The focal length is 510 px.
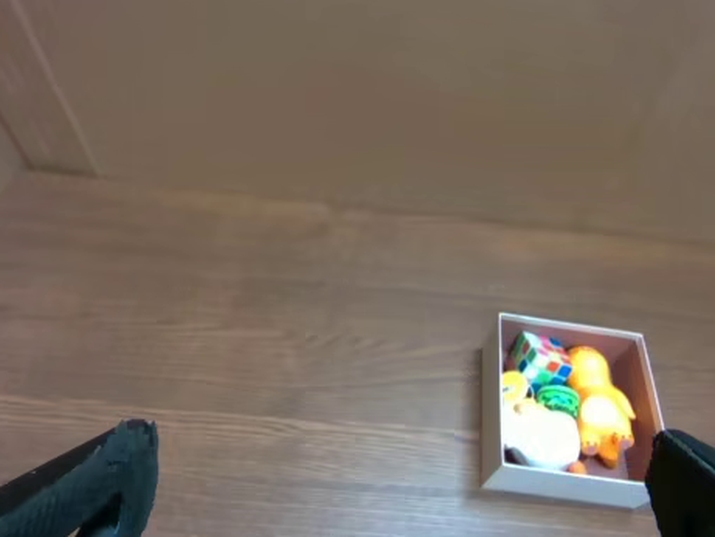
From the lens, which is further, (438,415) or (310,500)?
(438,415)

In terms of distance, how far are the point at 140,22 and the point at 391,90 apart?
321mm

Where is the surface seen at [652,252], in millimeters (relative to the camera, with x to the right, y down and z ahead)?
(514, -29, 830)

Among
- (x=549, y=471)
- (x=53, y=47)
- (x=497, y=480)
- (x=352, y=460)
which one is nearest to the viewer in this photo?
(x=549, y=471)

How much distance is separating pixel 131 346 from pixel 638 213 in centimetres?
79.9

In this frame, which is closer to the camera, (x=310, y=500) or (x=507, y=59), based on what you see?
(x=310, y=500)

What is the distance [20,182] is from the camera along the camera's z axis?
835 mm

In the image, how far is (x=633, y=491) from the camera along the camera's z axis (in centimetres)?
51.2

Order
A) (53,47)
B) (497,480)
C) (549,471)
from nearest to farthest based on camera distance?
(549,471) < (497,480) < (53,47)

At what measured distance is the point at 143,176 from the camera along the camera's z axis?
2.799 feet

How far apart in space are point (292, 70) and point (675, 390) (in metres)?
0.690

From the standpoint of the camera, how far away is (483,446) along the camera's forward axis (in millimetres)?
602

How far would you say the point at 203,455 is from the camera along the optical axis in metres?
0.594

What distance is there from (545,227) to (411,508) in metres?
0.519

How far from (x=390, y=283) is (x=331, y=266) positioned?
93 millimetres

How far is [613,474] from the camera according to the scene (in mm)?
593

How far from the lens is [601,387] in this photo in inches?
23.79

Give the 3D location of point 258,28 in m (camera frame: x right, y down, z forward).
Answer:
(-0.121, -0.295, 0.632)

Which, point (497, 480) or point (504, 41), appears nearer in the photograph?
point (497, 480)

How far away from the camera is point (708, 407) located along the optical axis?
65.7 centimetres

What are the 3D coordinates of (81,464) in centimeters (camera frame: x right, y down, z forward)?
(-4.1, 2.9, 7.8)

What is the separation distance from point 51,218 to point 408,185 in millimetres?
541

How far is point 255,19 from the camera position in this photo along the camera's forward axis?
0.624 metres
